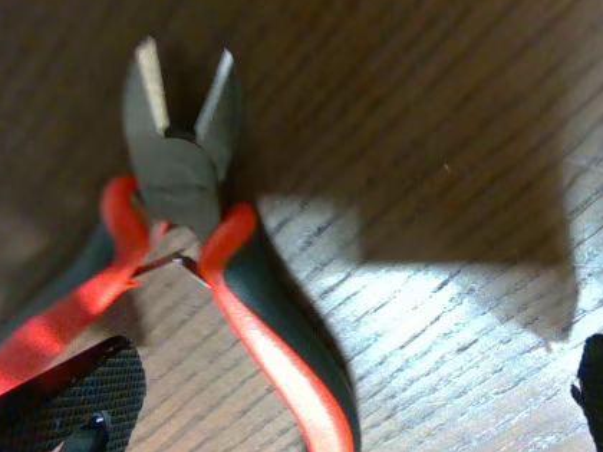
gripper-frame in-plane fingertip move to the red-and-black cutting pliers (centimeters): left 2.7, up 4.7
